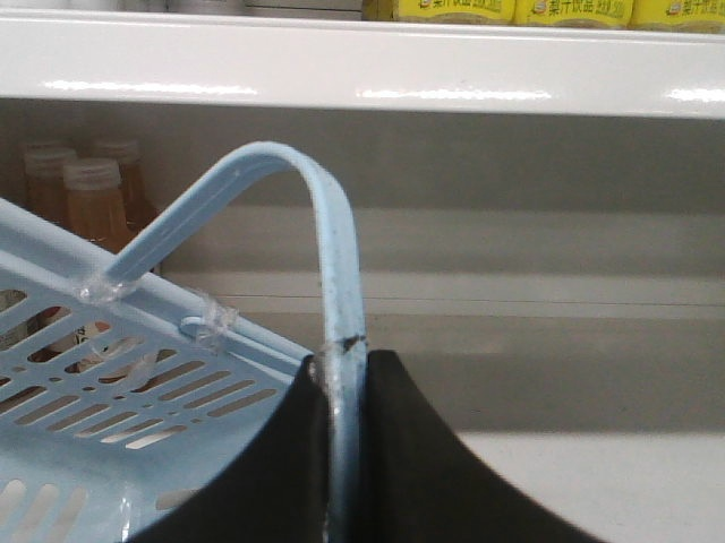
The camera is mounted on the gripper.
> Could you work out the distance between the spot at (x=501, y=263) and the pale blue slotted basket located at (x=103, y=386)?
Approx. 46.4 cm
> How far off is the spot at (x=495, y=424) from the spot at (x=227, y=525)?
Approx. 44.2 cm
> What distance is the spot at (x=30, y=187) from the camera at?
Approx. 47.4 cm
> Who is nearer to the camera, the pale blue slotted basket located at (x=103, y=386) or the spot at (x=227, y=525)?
The spot at (x=227, y=525)
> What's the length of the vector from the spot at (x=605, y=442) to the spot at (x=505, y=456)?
Approx. 9.1 cm
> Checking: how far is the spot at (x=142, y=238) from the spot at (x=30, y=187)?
Approx. 37.0 cm
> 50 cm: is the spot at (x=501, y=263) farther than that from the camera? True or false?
True
